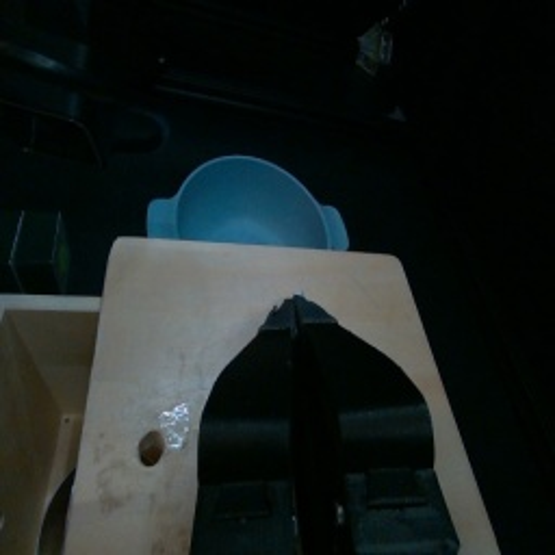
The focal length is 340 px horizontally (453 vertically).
Query: What's the distance to pixel (395, 449) from the camera position? I need it in inches. Leave out the unit.
Result: 2.8
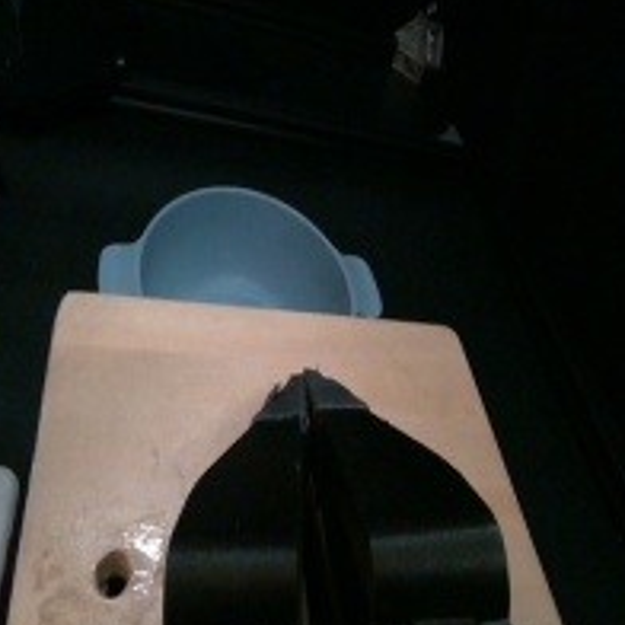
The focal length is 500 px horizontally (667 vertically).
Query: What's the distance to pixel (180, 543) from the camera position? I need it in inches. Leave out the unit.
Result: 2.8
